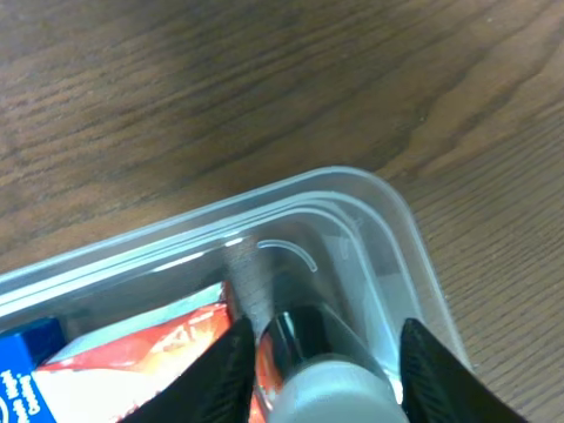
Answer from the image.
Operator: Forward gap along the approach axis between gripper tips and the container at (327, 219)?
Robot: 3.9 in
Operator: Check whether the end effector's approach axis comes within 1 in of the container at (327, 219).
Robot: yes
